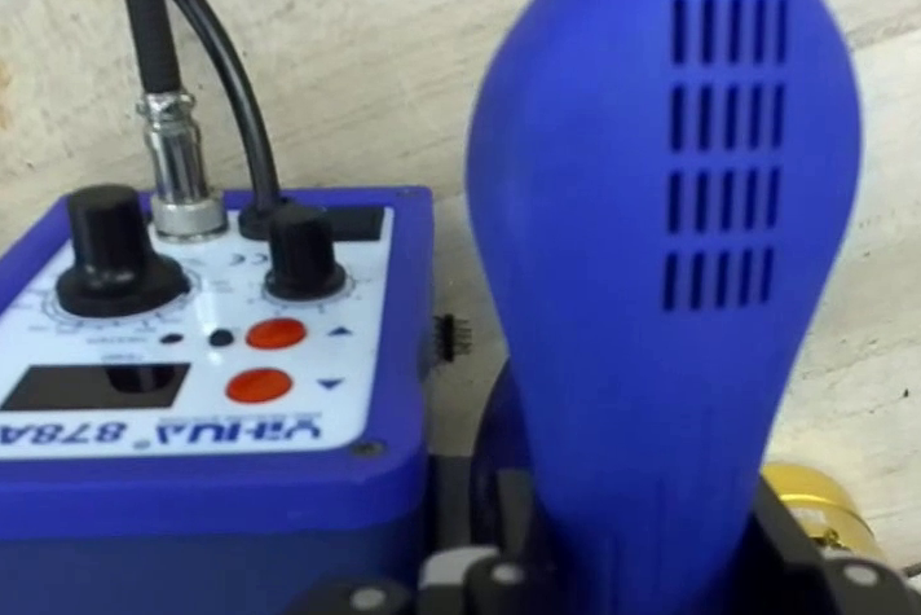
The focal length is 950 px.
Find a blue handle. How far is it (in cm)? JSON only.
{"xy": [668, 113], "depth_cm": 11.4}
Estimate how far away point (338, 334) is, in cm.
18.6
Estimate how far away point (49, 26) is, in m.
0.24
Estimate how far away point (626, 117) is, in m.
0.12
